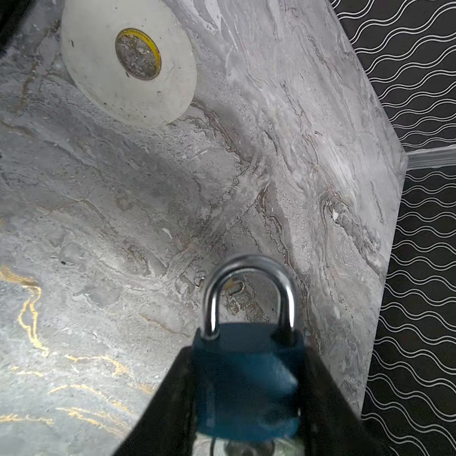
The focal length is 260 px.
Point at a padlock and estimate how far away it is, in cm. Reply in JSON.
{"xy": [246, 357], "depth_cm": 7.8}
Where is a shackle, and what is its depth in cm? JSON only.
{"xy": [244, 263], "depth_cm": 8.1}
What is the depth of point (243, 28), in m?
0.33
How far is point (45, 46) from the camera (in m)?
0.20
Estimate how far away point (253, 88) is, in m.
0.34
